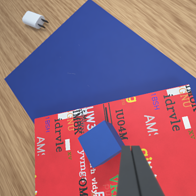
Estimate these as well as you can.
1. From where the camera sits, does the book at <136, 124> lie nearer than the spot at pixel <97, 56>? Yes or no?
yes
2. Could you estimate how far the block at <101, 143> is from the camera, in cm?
The depth is 17.7 centimetres.
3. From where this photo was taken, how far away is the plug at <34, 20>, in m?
It's about 0.333 metres away.
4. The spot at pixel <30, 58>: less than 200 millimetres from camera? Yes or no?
no
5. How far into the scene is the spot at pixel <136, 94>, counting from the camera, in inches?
It's 9.5 inches away.
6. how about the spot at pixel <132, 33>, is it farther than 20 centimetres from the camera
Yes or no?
yes
